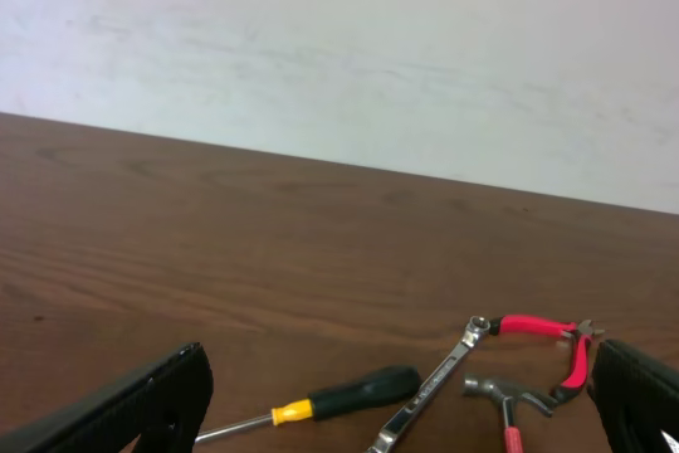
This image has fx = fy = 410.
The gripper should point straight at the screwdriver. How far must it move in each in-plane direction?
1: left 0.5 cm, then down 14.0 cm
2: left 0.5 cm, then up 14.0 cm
1
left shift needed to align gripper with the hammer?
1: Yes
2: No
2
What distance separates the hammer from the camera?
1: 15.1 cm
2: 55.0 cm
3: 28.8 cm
3
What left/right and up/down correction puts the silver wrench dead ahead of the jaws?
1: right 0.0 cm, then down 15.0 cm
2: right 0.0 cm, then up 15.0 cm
1
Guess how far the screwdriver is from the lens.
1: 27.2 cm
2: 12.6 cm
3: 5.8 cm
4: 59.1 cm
1
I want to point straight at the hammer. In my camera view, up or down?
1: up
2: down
2
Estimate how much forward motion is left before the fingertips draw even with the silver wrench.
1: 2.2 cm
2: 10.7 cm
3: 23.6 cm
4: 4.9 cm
2
